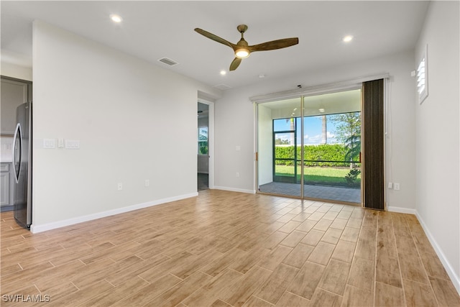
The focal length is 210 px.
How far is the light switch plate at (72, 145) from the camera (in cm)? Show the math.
Edge pixels: (64, 144), (79, 145)
Real span ≈ 22.1 cm
Span in pixels = √((79 − 64)² + (145 − 144)²) = 15 px
Depth = focal length × real span ÷ span in pixels = 210 × 22.1 ÷ 15 = 309.4 cm
